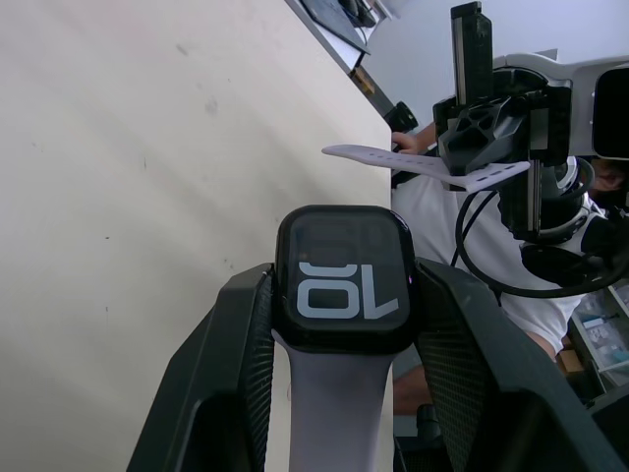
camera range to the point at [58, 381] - 0.11 metres
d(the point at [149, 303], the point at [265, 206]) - 0.11 metres
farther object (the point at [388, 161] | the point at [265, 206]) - the point at [265, 206]
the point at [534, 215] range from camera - 0.20 metres
